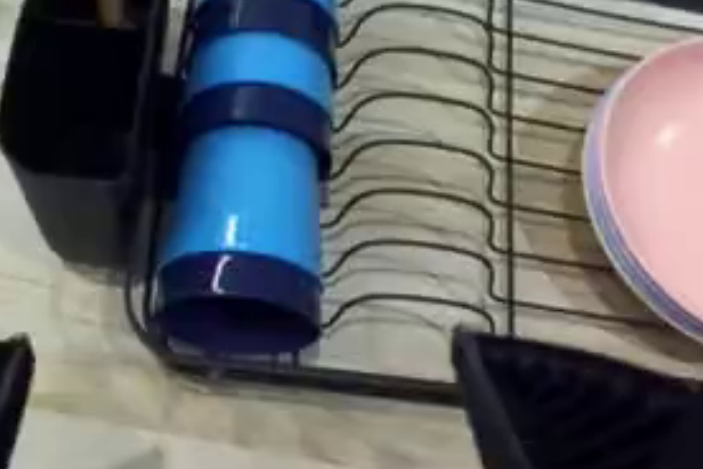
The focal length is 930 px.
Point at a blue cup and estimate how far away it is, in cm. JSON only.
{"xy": [237, 272], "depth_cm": 37.8}
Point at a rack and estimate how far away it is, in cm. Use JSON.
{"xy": [463, 247], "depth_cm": 49.9}
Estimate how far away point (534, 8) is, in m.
0.559
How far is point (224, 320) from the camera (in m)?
0.427
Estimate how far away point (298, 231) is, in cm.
39.5
